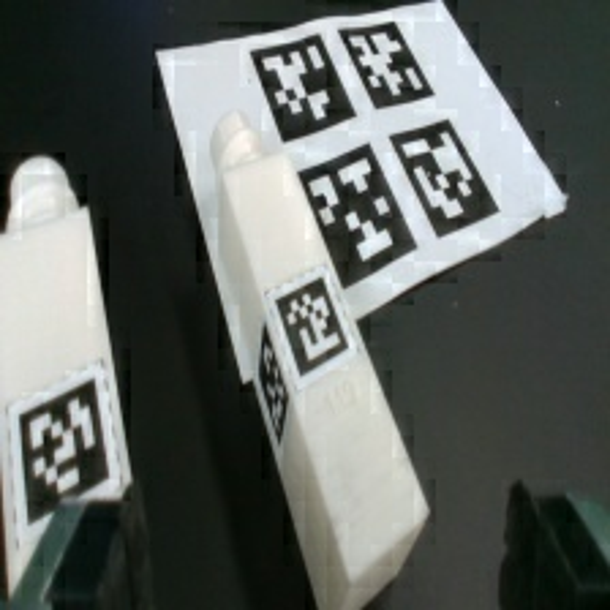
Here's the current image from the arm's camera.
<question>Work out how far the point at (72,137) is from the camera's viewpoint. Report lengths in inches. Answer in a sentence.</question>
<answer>The point at (72,137) is at a depth of 8.1 inches.</answer>
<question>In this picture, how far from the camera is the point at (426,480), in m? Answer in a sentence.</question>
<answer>The depth of the point at (426,480) is 0.172 meters.</answer>
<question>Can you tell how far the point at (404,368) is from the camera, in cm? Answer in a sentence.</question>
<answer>In camera coordinates, the point at (404,368) has a depth of 19.1 centimeters.</answer>
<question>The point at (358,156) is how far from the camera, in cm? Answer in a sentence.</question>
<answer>The camera is separated from the point at (358,156) by 23.9 centimeters.</answer>
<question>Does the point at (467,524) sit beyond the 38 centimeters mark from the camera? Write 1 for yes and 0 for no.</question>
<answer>0</answer>
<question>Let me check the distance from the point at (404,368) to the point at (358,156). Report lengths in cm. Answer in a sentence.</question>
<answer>The point at (358,156) lies at a distance from the point at (404,368) of about 8.0 centimeters.</answer>
